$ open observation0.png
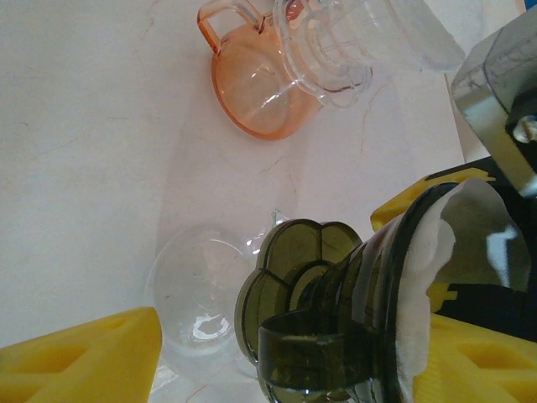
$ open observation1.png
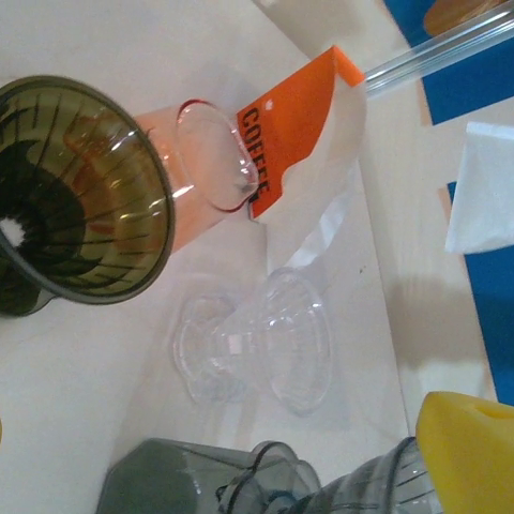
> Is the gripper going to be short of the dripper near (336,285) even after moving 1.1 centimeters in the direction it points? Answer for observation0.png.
Yes.
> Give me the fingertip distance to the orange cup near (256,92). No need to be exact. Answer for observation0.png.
24 centimeters.
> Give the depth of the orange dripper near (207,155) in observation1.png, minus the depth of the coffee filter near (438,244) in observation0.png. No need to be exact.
18 centimeters.
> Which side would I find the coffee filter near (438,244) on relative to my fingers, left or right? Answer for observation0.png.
Right.
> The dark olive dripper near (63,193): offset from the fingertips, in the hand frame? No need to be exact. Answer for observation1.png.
Left: 8 centimeters, up: 0 centimeters, forward: 16 centimeters.
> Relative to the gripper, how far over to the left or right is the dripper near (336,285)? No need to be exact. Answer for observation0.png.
Right: 2 centimeters.
